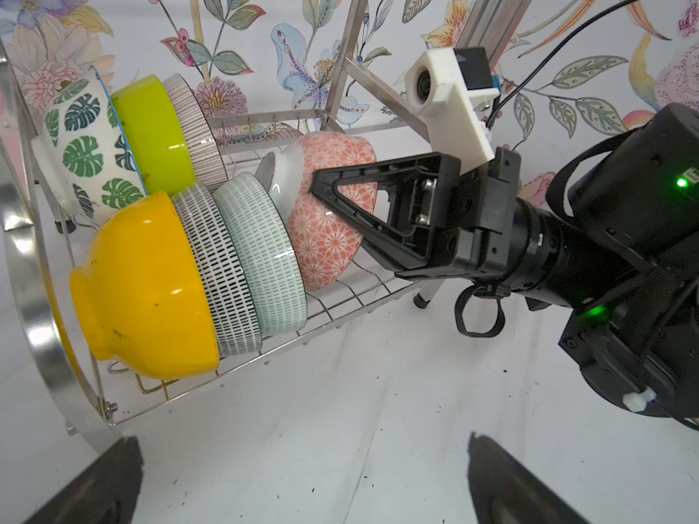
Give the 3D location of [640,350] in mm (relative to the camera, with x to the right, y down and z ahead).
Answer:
(160, 47, 213)

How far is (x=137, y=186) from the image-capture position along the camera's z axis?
214 millimetres

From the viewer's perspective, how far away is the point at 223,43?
0.422 metres

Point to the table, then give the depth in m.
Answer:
(298, 469), 0.252 m

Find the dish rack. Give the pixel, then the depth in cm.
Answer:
(31, 264), 12.8 cm

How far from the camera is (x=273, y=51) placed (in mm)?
472

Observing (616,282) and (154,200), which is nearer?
(154,200)

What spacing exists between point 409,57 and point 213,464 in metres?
0.659

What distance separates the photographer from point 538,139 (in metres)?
0.641

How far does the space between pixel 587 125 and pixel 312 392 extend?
1.902 ft

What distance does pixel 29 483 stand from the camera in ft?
0.630

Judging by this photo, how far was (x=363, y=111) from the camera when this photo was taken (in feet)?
2.139

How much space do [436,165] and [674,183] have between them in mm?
110

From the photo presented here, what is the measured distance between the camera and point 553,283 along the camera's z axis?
23.9cm

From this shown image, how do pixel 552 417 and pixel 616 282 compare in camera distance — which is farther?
pixel 552 417

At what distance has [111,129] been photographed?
0.656 feet

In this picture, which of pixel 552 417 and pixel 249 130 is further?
pixel 249 130

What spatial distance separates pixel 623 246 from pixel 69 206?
1.151 feet

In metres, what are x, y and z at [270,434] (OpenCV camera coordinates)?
(-0.064, 0.127, 0.260)
